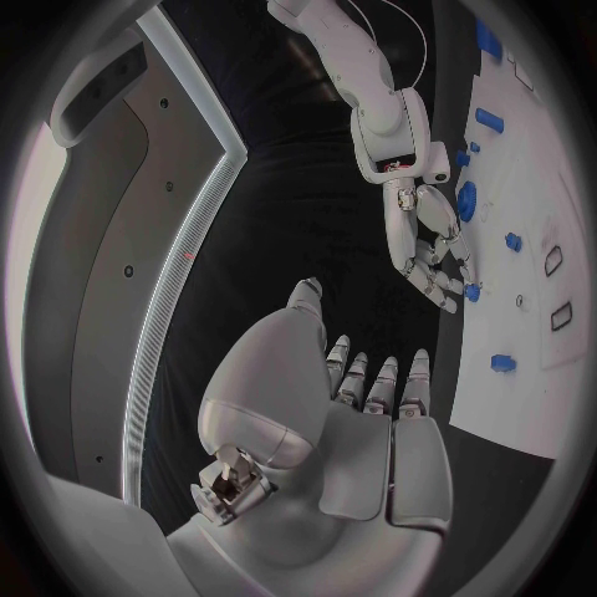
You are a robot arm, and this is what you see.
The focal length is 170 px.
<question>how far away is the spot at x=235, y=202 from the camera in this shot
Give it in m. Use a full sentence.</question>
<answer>The spot at x=235, y=202 is at a depth of 1.291 meters.</answer>
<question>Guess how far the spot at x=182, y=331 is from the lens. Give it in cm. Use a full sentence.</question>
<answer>From the viewpoint of this photo, the spot at x=182, y=331 is 104.4 centimeters away.</answer>
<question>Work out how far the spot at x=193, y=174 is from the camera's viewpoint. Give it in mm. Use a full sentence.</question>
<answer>Seen from the camera, the spot at x=193, y=174 lies at a depth of 1133 millimeters.</answer>
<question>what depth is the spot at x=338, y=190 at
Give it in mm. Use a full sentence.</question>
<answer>In this image, the depth of the spot at x=338, y=190 is roughly 874 millimeters.</answer>
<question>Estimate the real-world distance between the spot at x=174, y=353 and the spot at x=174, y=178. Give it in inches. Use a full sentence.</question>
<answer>The actual distance between the spot at x=174, y=353 and the spot at x=174, y=178 is close to 43.2 inches.</answer>
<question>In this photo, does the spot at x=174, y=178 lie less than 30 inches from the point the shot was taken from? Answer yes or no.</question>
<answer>no</answer>
